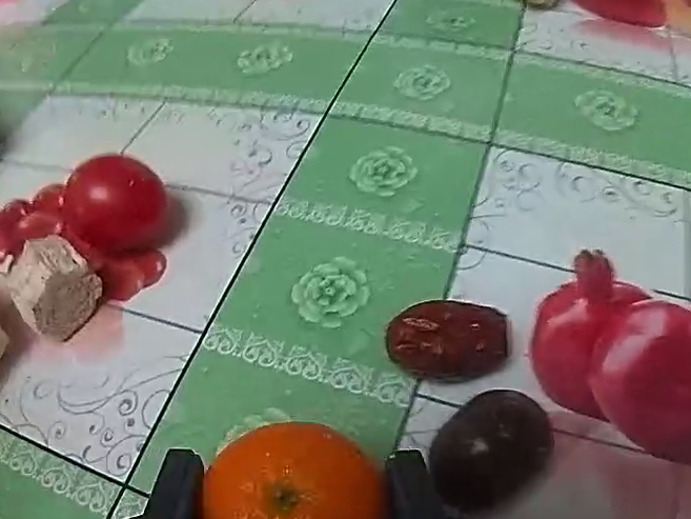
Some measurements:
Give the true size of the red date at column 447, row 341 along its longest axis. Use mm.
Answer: Estimated 30 mm.
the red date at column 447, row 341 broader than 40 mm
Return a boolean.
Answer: false
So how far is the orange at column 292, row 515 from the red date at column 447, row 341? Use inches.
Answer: Approximately 2.4 in.
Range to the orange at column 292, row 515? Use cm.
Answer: I'd say 9.9 cm.
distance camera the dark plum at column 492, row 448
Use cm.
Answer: Looks like 11.9 cm.
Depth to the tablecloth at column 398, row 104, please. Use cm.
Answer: Looks like 21.9 cm.
